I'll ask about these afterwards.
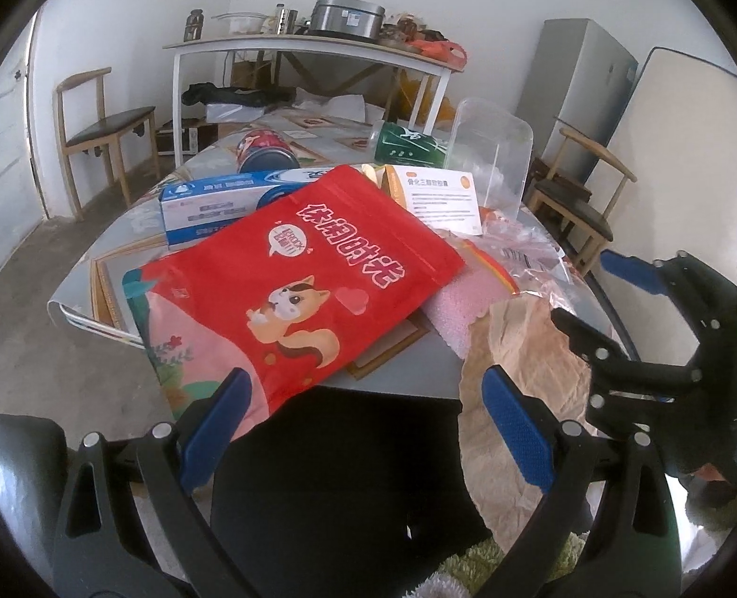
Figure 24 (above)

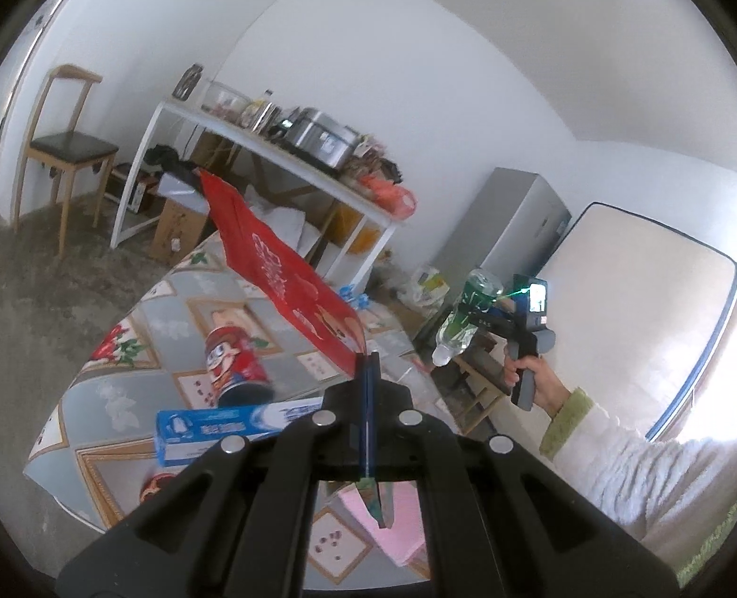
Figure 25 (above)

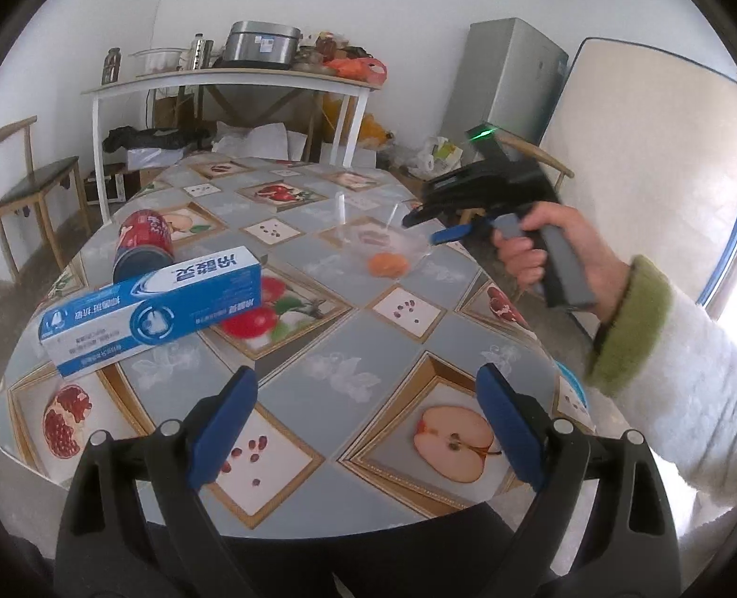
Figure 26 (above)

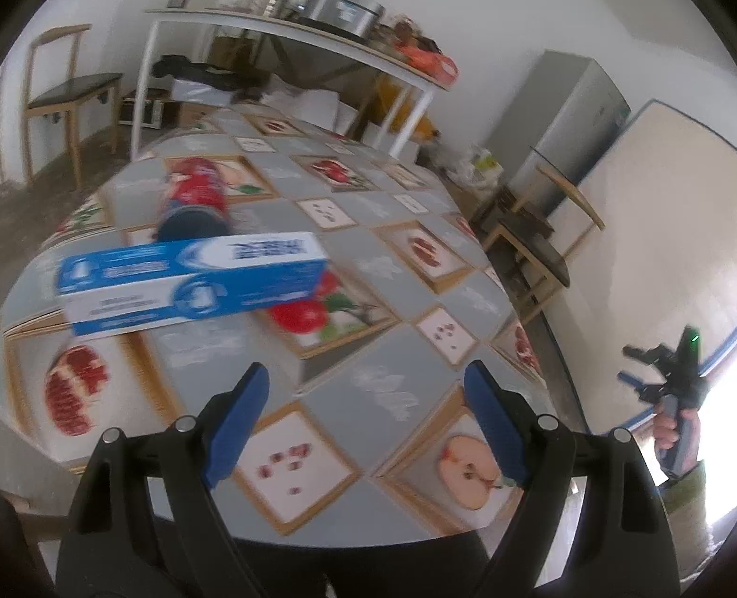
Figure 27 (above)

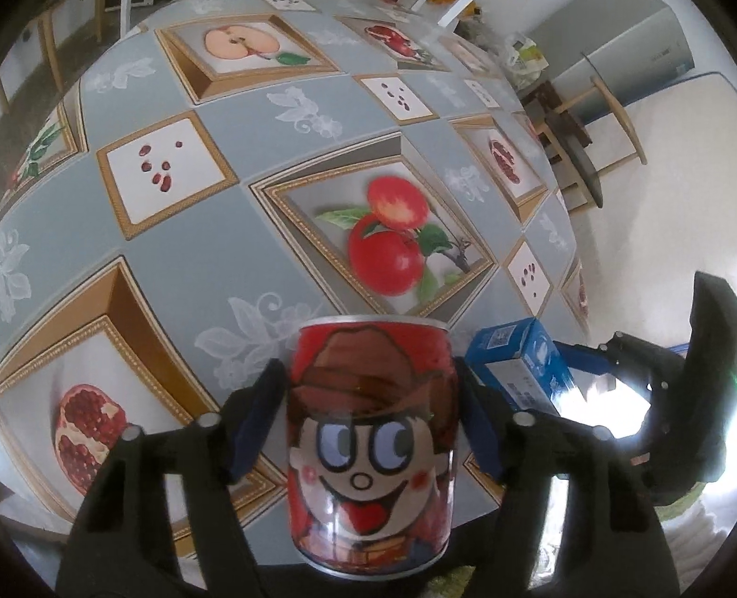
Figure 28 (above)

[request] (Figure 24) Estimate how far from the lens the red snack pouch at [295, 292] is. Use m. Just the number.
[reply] 0.18
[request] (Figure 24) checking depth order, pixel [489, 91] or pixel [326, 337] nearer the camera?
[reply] pixel [326, 337]
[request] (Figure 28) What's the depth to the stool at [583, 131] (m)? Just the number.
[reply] 1.00
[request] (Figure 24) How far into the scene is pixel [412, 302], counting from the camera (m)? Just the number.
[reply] 0.19
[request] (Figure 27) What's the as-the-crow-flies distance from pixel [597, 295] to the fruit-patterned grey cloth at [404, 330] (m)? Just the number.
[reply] 1.60
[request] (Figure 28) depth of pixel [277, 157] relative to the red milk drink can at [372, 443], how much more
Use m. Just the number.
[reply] 0.07
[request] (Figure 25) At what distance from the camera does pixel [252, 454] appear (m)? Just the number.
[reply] 0.07
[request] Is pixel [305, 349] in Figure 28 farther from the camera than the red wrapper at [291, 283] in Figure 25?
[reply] No.
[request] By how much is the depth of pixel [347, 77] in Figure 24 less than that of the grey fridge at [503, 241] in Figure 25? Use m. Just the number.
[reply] 0.43
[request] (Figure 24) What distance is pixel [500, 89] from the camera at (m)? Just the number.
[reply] 1.72
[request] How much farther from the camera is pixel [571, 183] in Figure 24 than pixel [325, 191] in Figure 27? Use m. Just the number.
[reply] 0.82
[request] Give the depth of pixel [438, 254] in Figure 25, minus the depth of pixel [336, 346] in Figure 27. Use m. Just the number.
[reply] 2.36
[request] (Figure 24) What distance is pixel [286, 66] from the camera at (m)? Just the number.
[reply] 1.56
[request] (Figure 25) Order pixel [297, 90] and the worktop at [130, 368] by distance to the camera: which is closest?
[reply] worktop at [130, 368]
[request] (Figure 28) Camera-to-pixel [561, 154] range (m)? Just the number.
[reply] 0.79
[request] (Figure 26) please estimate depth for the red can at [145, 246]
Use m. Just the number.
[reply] 0.18
